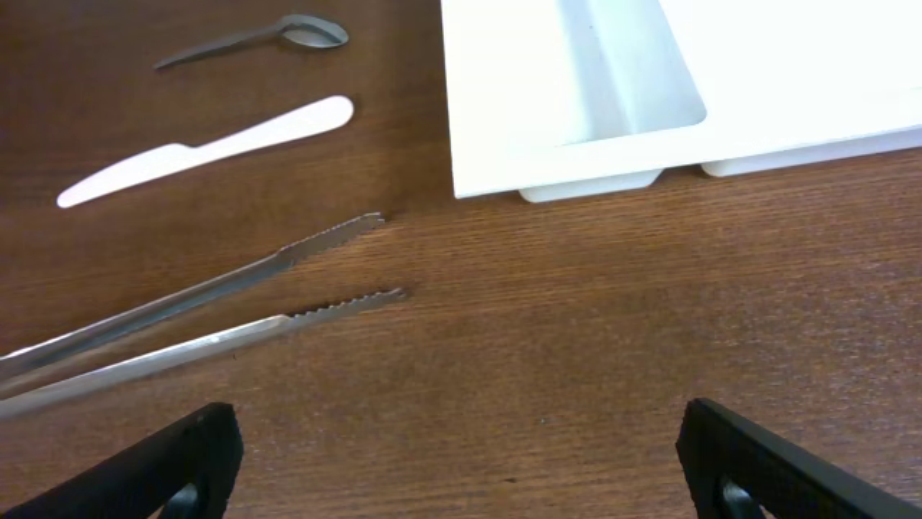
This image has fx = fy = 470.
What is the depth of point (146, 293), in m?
0.224
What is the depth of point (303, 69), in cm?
28.1
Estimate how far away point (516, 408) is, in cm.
17.2
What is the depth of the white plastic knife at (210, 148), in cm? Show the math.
Actual size ≈ 17.5 cm
Endpoints: (62, 192), (353, 106)
Size in the image = √((353 − 62)² + (192 − 106)²) = 303 px
Distance = focal length × actual size / size in the image = 470 × 17.5 / 303 = 27.1 cm
